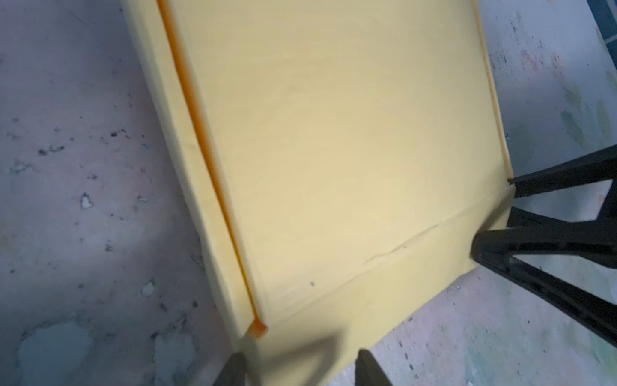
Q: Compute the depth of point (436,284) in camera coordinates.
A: 13.8 centimeters
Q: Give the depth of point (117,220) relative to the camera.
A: 10.4 centimeters
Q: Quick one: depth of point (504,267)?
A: 14.7 centimeters
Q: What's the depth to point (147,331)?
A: 10.1 centimeters
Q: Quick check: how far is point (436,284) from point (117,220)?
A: 13.9 centimeters
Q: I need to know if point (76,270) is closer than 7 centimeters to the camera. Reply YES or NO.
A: NO
